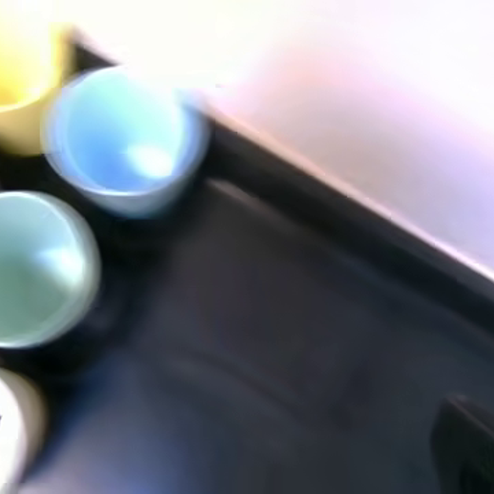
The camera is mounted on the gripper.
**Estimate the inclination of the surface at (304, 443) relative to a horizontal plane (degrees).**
0 degrees

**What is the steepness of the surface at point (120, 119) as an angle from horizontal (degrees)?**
33 degrees

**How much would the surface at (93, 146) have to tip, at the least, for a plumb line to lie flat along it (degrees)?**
49 degrees

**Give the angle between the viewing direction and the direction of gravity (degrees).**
16 degrees

